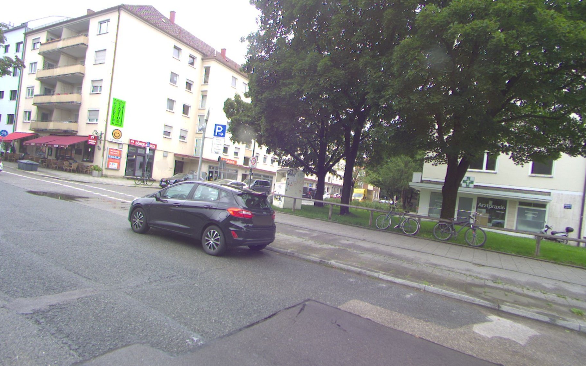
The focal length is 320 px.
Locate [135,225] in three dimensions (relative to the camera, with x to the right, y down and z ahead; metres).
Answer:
(-3.88, 1.01, 7.88)

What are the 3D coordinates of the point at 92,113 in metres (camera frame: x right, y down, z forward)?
(-18.97, -6.32, 30.45)

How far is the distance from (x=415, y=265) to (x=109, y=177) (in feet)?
96.1

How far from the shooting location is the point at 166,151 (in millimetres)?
34287

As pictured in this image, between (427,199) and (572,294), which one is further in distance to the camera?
(427,199)

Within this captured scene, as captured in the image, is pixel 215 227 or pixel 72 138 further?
pixel 72 138

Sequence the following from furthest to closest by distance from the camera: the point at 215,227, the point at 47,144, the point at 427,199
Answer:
the point at 47,144 > the point at 427,199 > the point at 215,227

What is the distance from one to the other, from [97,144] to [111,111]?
331 centimetres

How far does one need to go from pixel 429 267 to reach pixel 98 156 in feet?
100

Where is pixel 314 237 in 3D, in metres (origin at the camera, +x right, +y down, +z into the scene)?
(0.69, 1.65, 10.05)

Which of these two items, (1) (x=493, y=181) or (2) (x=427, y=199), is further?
(2) (x=427, y=199)

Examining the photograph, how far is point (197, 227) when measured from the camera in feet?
22.1

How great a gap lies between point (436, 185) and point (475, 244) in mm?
14323

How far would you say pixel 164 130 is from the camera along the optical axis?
1336 inches

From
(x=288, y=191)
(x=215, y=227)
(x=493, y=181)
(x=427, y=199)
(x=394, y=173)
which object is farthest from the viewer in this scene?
(x=394, y=173)

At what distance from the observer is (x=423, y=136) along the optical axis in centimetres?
1068

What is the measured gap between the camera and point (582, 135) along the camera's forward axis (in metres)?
13.4

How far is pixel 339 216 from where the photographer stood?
16.0m

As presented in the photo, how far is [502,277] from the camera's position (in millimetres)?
7503

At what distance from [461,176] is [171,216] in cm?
1154

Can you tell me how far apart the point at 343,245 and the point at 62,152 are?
3492cm

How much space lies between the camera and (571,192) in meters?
21.6

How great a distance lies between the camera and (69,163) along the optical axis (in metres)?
29.1
